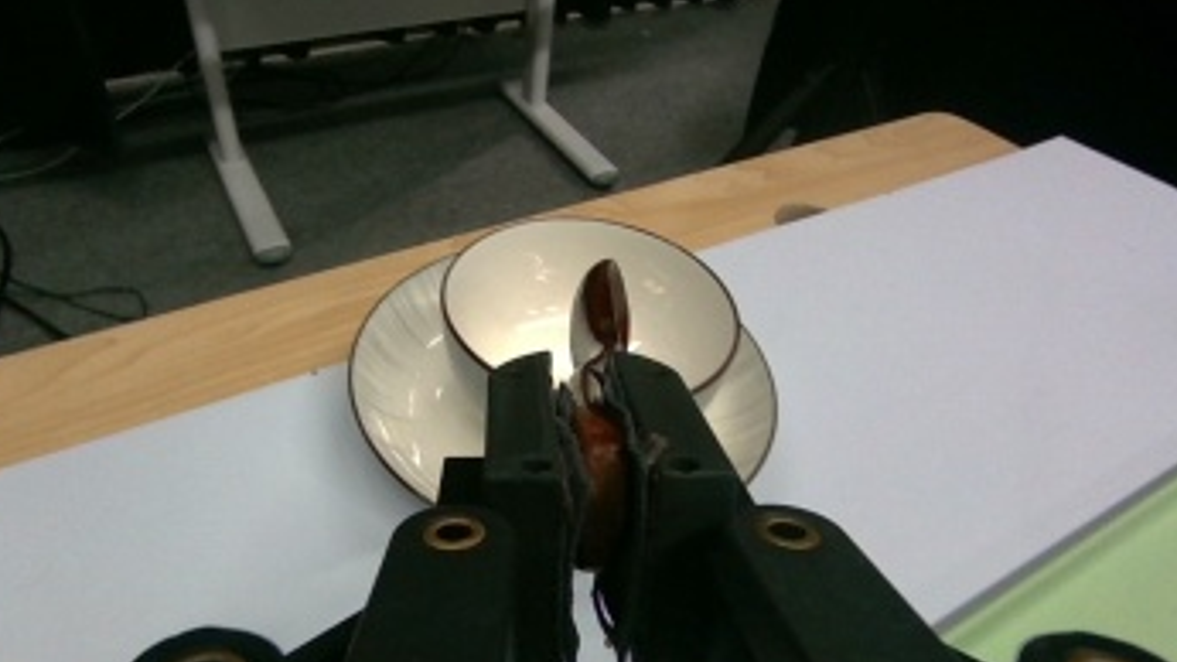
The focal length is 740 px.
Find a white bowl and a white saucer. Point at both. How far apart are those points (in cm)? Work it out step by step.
White bowl: pixel (510, 281), depth: about 31.6 cm
White saucer: pixel (414, 380), depth: about 33.2 cm
Gap across the image: about 6.0 cm
Depth gap = 33.2 - 31.6 = 1.6 cm
Straight-line distance = sqrt(gap across the image^2 + depth gap^2) = sqrt(6.0^2 + 1.6^2) = 6.2 cm
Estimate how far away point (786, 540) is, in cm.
7.5
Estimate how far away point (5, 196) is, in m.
1.502
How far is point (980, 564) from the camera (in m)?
0.298
